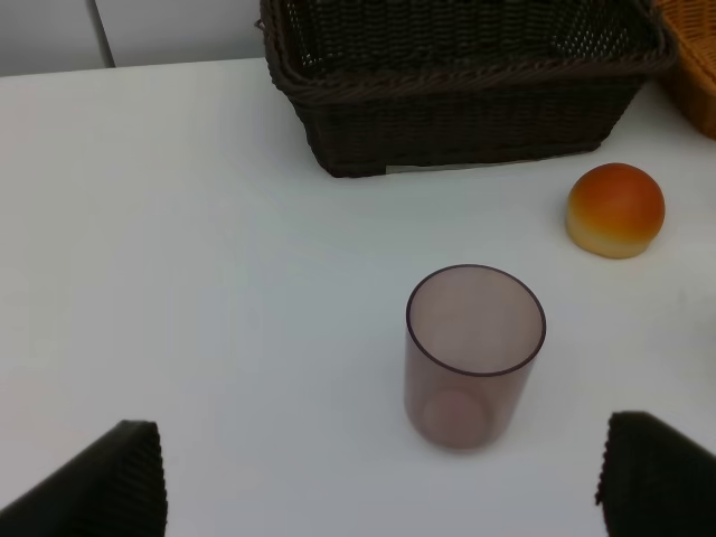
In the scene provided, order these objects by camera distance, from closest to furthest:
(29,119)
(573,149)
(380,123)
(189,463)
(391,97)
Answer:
(189,463)
(391,97)
(380,123)
(573,149)
(29,119)

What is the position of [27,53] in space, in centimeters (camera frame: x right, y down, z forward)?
(-31.0, -20.0, 64.7)

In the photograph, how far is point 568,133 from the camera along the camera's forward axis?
1.721ft

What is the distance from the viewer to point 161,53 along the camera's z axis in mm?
664

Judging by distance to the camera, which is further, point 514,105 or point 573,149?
point 573,149

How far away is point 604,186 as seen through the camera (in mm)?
463

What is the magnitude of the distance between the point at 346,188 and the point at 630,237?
20.9 centimetres

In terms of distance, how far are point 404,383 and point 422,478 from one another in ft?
0.198

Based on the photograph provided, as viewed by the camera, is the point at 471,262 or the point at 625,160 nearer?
the point at 471,262

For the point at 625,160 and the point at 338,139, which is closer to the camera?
the point at 338,139

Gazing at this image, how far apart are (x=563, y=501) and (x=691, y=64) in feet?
1.182

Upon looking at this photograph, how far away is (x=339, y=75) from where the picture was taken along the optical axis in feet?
2.041

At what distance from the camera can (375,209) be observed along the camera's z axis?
1.697 ft

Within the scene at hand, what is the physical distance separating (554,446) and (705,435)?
0.089m

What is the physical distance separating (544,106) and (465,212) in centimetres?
9.3

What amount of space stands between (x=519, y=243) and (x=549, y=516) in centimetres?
19.7

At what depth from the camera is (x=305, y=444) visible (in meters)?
0.394

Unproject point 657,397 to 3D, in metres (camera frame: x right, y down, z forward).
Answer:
(0.181, 0.079, 0.414)

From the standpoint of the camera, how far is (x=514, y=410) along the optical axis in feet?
1.220

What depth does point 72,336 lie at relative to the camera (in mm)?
442

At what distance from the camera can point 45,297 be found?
463mm

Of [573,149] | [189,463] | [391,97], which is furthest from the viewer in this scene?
[573,149]

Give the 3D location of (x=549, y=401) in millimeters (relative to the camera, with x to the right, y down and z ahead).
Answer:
(116, 82, 412)
